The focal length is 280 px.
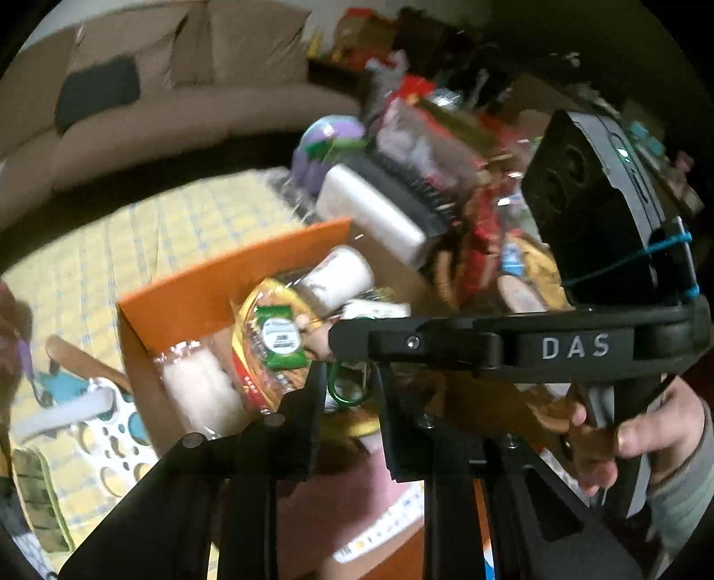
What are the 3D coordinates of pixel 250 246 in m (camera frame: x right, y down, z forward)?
(-0.083, -0.042, 0.214)

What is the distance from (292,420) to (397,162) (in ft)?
1.290

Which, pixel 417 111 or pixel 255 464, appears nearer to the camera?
pixel 255 464

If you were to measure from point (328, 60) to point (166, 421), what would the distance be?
5.334 feet

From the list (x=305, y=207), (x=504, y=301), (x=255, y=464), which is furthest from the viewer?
(x=305, y=207)

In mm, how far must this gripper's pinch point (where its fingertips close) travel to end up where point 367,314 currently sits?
83

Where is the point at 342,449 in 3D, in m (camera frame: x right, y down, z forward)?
(-0.007, 0.125, 0.202)

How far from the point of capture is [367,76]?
3.194ft

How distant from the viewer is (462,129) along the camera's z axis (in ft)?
1.189

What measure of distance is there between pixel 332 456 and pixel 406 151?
0.409 m

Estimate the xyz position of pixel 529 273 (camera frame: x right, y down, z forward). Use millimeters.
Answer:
(313, -41, 411)

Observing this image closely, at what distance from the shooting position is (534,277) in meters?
0.414

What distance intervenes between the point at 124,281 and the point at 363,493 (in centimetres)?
33.6

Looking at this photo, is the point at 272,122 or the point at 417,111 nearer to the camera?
the point at 417,111

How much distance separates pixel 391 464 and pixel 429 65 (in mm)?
2388

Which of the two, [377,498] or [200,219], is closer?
[377,498]

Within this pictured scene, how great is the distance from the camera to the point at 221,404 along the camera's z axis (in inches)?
7.24

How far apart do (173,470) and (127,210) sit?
432mm

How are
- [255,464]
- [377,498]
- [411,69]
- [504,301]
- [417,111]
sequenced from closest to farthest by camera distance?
[255,464], [377,498], [504,301], [417,111], [411,69]

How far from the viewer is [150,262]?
27.4cm

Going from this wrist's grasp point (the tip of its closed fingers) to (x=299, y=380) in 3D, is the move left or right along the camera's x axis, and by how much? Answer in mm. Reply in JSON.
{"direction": "left", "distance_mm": 39}

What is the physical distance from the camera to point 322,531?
14.1 centimetres

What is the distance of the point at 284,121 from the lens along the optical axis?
0.848 meters

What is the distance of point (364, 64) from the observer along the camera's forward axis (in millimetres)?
1288

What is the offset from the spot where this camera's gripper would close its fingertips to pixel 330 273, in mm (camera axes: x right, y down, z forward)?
(-16, -53, 90)

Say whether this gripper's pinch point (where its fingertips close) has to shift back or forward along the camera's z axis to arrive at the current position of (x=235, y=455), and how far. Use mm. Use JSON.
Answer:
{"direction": "back", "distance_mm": 72}

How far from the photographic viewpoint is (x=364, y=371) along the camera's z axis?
18.9 cm
